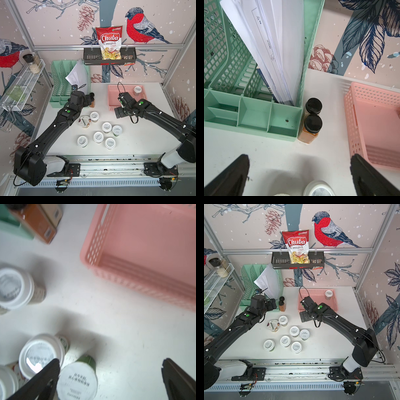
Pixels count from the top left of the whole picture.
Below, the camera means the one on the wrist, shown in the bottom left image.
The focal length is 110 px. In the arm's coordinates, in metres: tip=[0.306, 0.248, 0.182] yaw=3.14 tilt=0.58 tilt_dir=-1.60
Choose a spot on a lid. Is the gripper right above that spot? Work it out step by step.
Lid: pixel (38, 353)
Going straight down, the gripper lands at: (109, 333)
Offset right in the picture ≈ -0.123 m
Offset up in the picture ≈ -0.023 m
Picture right, in the arm's axes = (cos(yaw), sin(yaw)) = (cos(3.14), sin(3.14)) = (-1.000, 0.002)
Picture up, in the arm's axes = (-sin(yaw), cos(yaw)) = (-0.002, -1.000)
Move = offset right × picture right + offset up × picture up = -0.123 × (-1.000, 0.002) + (-0.023) × (-0.002, -1.000) = (0.123, 0.023) m
Target = tip + move = (0.306, 0.248) + (0.123, 0.023) = (0.429, 0.271) m
Distance to move = √(0.123² + 0.023²) = 0.125 m
Lined up (within 0.02 m)? 0.125 ≥ 0.02, so no
